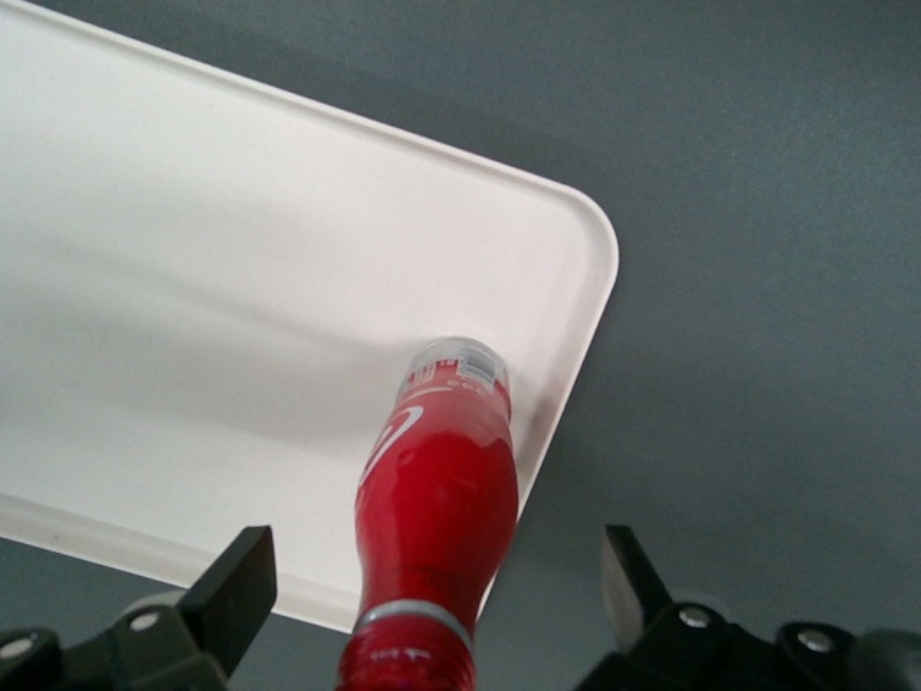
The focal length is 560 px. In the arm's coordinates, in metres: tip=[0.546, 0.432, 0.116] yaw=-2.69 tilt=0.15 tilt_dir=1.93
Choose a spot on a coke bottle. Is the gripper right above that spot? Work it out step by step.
Coke bottle: pixel (439, 490)
Where the gripper would land: (432, 536)
Error right in the image ≈ 0.003 m
Error up in the image ≈ 0.016 m
Image right, in the arm's axes = (cos(yaw), sin(yaw)) = (cos(-2.69), sin(-2.69)) = (-0.900, -0.436)
Image up, in the arm's axes = (-sin(yaw), cos(yaw)) = (0.436, -0.900)
Move = error right × image right + error up × image up = 0.003 × (-0.900, -0.436) + 0.016 × (0.436, -0.900) = (0.004, -0.016) m
New position = tip + move = (0.546, 0.432) + (0.004, -0.016) = (0.550, 0.416) m
Length of the move = √(0.004² + (-0.016)²) = 0.016 m
Lined up (within 0.02 m)? 0.016 < 0.02, so yes
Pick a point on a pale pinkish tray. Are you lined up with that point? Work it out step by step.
Pale pinkish tray: pixel (216, 288)
Where the gripper would land: (432, 536)
Error right in the image ≈ -0.112 m
Error up in the image ≈ 0.050 m
Image right, in the arm's axes = (cos(yaw), sin(yaw)) = (cos(-2.69), sin(-2.69)) = (-0.900, -0.436)
Image up, in the arm's axes = (-sin(yaw), cos(yaw)) = (0.436, -0.900)
Move = error right × image right + error up × image up = -0.112 × (-0.900, -0.436) + 0.050 × (0.436, -0.900) = (0.123, 0.004) m
New position = tip + move = (0.546, 0.432) + (0.123, 0.004) = (0.669, 0.436) m
Length of the move = √(0.123² + 0.004²) = 0.123 m
Lined up (within 0.02 m)? 0.123 ≥ 0.02, so no
